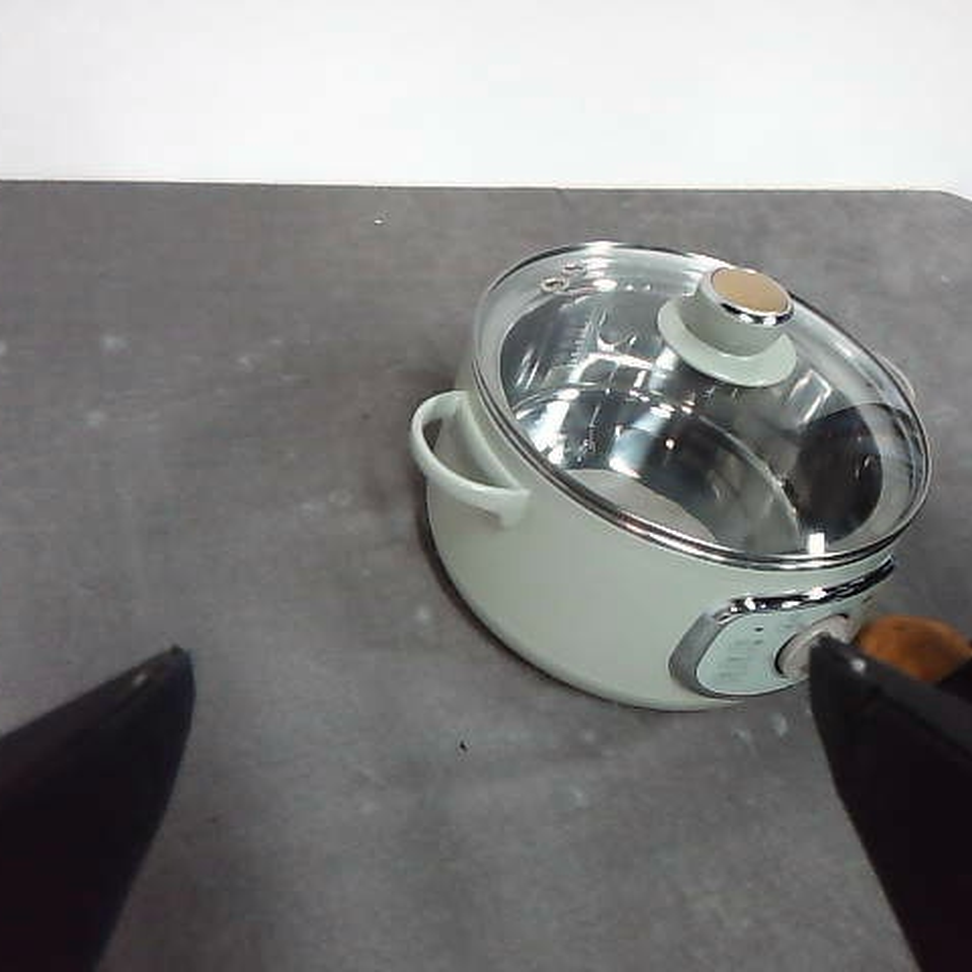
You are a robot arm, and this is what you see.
The sage-green pot is roughly 21.5 centimetres across.
Of the potato and the sage-green pot, the one in front from the camera's view is the sage-green pot.
The direct distance between the sage-green pot located at x=590, y=578 and the potato located at x=916, y=644 works out to 21.4 centimetres.
